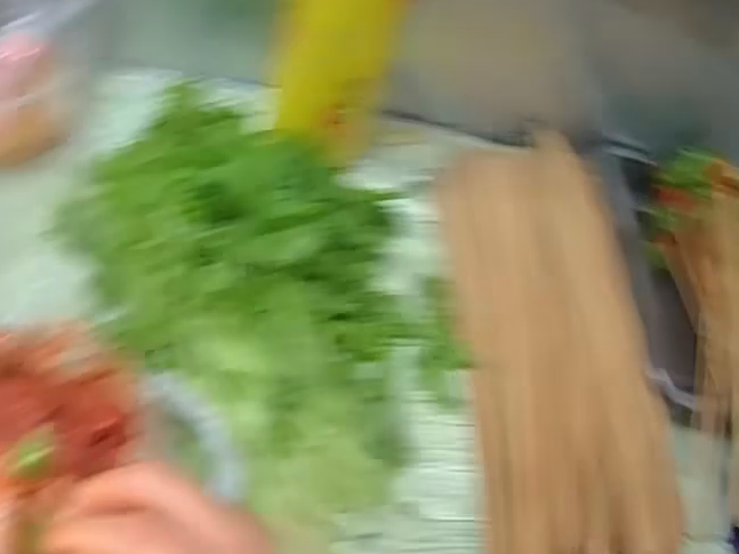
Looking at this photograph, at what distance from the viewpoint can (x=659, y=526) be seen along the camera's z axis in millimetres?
498

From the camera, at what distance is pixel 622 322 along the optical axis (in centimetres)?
58.3

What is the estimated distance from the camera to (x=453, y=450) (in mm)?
489

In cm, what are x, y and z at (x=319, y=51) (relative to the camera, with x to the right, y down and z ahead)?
(-3.0, -17.0, 51.0)

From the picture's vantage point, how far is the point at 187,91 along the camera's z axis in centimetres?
56.3

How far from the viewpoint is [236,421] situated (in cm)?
42.3

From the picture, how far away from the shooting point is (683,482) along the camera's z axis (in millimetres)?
521

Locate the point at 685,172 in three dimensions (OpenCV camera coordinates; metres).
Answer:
(0.337, -0.117, 0.680)

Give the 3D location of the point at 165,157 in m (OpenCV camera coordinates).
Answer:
(-0.150, -0.093, 0.509)

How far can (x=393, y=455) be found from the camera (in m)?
0.464

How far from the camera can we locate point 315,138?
1.772ft

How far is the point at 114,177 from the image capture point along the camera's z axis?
50.3 centimetres
